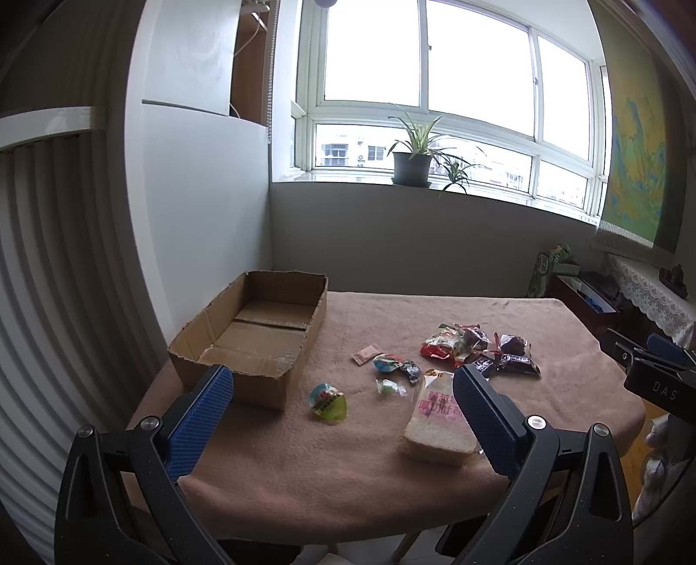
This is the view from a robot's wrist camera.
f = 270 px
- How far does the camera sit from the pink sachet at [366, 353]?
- 0.394 meters.
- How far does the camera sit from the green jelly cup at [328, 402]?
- 0.292 meters.
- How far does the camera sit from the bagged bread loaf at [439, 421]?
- 0.245 meters.
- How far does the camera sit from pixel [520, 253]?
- 0.951 meters.
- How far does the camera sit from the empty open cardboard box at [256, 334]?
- 0.420 meters.
